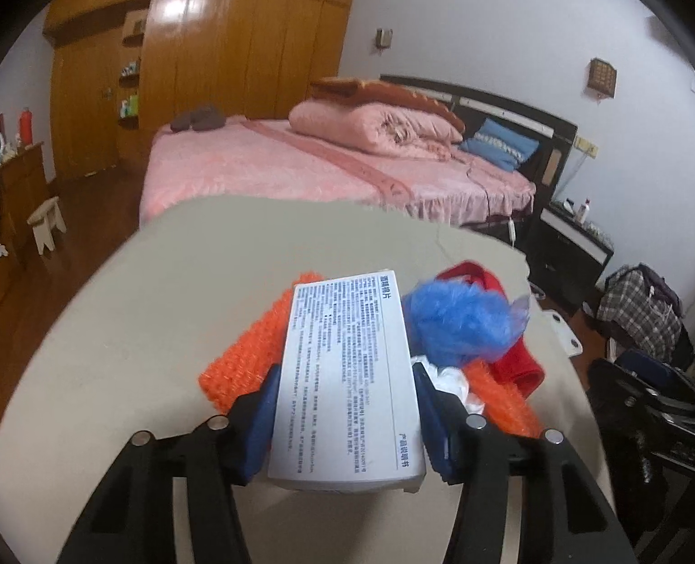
**Compared with the spot at (x=544, y=335), is the spot at (x=434, y=187) closer to the camera? Return JSON.**
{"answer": false}

**Distance from camera to the beige table seen at (x=119, y=350) minus distance to the blue plastic bag seen at (x=463, y=323): what is it, in centimetres? Return JSON.**
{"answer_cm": 2.2}

**What is the distance between the white printed box seen at (x=348, y=373) and the white crumpled wad seen at (x=450, y=380), measured point to point, in centimetres? Return JSON.**
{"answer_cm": 8.2}

**In three-dimensional space, how far apart are the beige table seen at (x=119, y=350) and the spot at (x=393, y=299), in centimetres? Return JSON.**
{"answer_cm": 21.3}

**I want to know how far the white printed box seen at (x=348, y=373) is from the camera. Use centimetres. Return JSON.**
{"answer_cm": 10.3}

